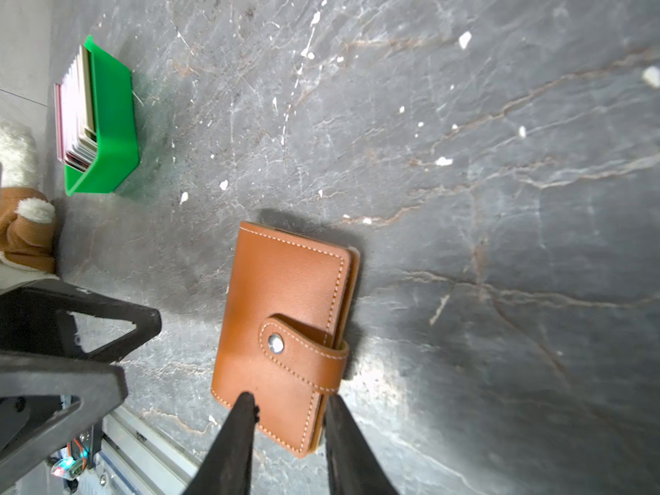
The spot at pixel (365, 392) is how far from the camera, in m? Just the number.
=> 0.140
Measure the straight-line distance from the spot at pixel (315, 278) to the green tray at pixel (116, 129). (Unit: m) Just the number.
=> 0.258
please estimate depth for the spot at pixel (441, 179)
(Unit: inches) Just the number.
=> 5.0
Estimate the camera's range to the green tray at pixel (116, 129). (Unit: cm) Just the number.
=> 24.5
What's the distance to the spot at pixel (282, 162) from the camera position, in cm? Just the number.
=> 17.1
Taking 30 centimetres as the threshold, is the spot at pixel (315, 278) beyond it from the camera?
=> no
